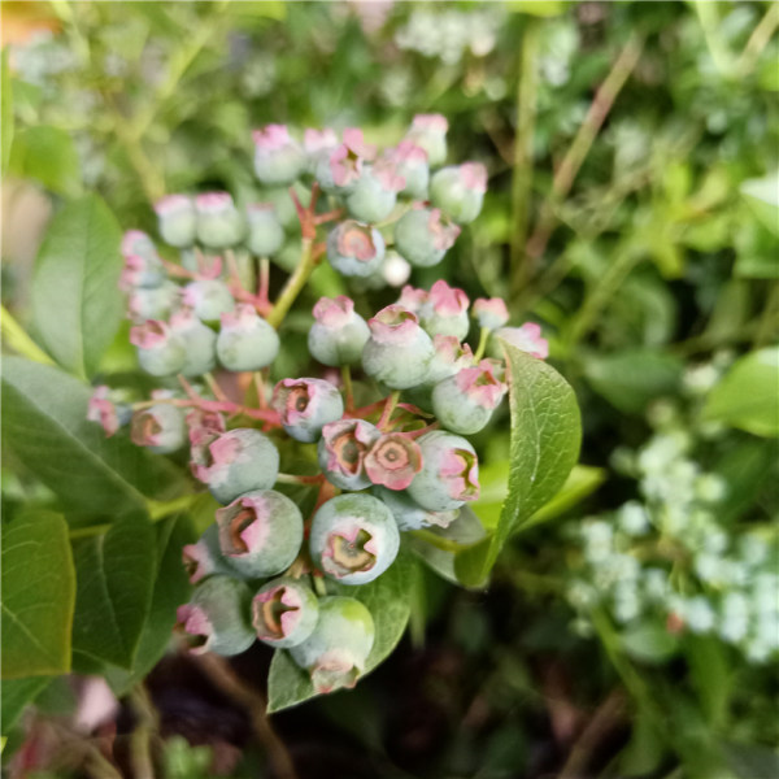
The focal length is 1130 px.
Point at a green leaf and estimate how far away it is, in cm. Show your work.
Position in the image: (530, 455)
Edge pixels: (481, 584), (553, 369)
Size in pixels = √((553 − 481)² + (584 − 369)²) = 227 px
Real size ≈ 2.9 cm
Distance from the camera = focal length × real size / size in pixels = 1130 × 2.9 / 227 = 14.4 cm
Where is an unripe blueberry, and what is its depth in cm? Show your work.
Position in the image: (336, 644)
Edge pixels: (318, 691), (355, 599)
Size in pixels = √((355 − 318)² + (691 − 599)²) = 99 px
Real size ≈ 1.2 cm
Distance from the camera = focal length × real size / size in pixels = 1130 × 1.2 / 99 = 13.7 cm
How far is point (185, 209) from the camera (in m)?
0.183
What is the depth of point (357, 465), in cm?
13.8
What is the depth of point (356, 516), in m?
0.137
